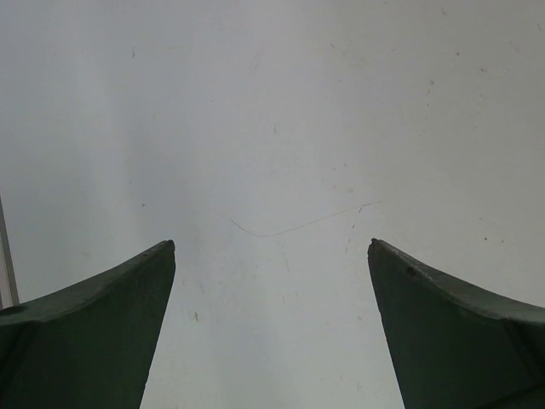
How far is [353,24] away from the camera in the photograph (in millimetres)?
370

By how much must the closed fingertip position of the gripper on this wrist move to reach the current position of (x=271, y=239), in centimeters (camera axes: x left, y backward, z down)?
(0.3, -20.0, 1.6)

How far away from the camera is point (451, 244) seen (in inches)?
14.11

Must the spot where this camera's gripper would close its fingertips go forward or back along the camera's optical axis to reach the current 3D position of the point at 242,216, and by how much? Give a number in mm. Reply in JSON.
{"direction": "forward", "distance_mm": 200}

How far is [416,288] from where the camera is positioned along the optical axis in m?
0.098

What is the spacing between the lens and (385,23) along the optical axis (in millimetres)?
372

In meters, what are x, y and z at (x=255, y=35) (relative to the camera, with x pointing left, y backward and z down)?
(0.022, -0.363, -0.188)

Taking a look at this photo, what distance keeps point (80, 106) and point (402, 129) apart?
34.7 centimetres

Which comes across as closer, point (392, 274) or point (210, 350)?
point (392, 274)

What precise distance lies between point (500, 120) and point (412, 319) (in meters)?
0.367

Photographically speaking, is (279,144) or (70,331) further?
(279,144)

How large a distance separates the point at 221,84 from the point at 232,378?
0.308 m

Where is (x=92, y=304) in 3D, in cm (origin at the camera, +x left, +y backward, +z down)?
(4.6, -8.2, 2.4)

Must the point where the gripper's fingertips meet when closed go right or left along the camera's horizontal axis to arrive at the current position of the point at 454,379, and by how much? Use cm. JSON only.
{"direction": "right", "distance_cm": 4.4}

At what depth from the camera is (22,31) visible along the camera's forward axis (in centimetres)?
35.0

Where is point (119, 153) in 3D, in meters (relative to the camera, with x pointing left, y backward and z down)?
(0.163, -0.347, -0.056)

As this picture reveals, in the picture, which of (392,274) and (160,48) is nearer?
(392,274)

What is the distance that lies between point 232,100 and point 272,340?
255 millimetres

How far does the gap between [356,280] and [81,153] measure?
1.042 ft

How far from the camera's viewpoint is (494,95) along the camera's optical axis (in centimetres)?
37.3

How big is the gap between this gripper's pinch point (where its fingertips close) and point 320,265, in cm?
21.1

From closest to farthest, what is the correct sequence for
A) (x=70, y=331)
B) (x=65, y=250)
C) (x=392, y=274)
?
(x=70, y=331), (x=392, y=274), (x=65, y=250)

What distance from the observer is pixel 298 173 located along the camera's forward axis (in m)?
0.355

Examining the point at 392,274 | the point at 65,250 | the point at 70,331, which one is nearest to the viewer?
the point at 70,331

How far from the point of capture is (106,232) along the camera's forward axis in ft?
1.119

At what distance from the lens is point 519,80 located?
37.6cm

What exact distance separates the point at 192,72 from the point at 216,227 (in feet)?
0.550
